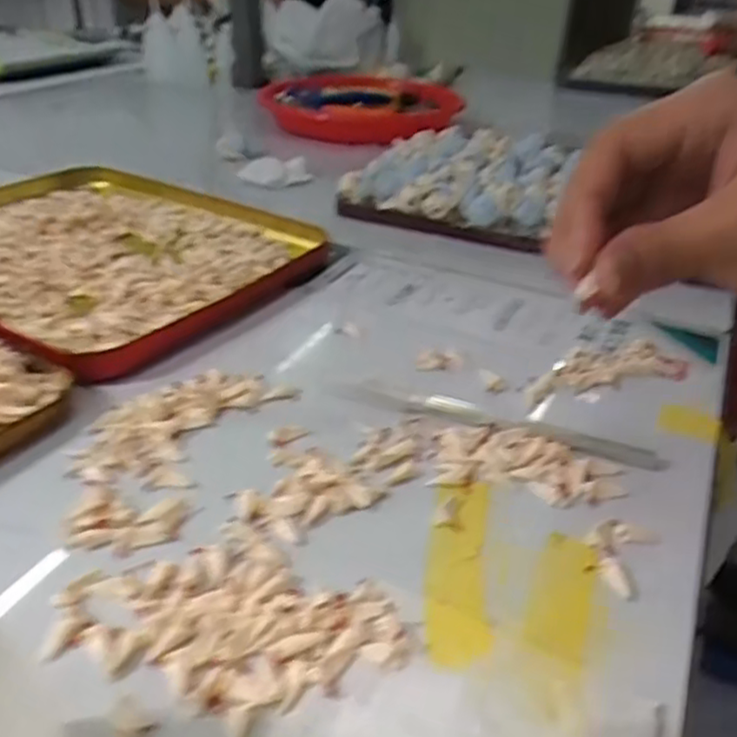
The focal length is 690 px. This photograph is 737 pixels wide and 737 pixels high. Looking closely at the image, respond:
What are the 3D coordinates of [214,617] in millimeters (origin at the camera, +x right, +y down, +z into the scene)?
(-47, 76, 212)

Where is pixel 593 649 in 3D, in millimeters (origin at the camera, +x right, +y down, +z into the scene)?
(68, 85, 208)

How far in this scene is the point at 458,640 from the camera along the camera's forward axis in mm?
209

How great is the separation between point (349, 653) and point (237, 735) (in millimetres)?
38

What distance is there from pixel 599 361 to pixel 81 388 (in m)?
0.25

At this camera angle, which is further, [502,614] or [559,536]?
[559,536]

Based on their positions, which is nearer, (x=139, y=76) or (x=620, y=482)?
(x=620, y=482)

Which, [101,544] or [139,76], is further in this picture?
[139,76]

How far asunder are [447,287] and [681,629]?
0.24m

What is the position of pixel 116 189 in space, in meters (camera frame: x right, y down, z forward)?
(-0.197, -0.141, 0.541)

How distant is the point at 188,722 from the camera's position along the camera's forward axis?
0.18 metres

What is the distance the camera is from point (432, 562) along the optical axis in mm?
237

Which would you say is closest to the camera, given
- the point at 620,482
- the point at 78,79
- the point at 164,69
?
the point at 620,482

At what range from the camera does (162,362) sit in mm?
338

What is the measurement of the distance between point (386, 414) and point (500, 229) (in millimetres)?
212

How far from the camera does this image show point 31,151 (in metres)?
1.22

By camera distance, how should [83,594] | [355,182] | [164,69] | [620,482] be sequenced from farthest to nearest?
[164,69] > [355,182] > [620,482] > [83,594]

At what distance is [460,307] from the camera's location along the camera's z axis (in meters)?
0.40

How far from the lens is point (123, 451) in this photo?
10.85 inches

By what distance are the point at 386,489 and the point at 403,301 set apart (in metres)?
0.17

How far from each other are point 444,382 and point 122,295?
7.20 inches

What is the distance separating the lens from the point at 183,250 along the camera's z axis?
448mm

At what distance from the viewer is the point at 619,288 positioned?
0.22m
